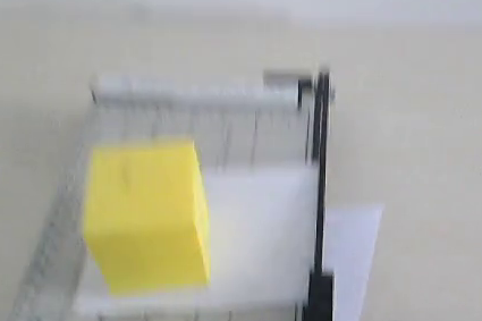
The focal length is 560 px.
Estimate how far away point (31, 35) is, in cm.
55.7
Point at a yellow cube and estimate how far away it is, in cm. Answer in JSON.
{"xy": [146, 212], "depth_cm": 30.3}
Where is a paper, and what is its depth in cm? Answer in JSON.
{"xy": [351, 227], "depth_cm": 41.5}
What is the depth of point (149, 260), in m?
0.318
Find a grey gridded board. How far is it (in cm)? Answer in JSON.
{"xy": [239, 127], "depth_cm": 42.5}
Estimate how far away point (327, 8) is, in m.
0.541
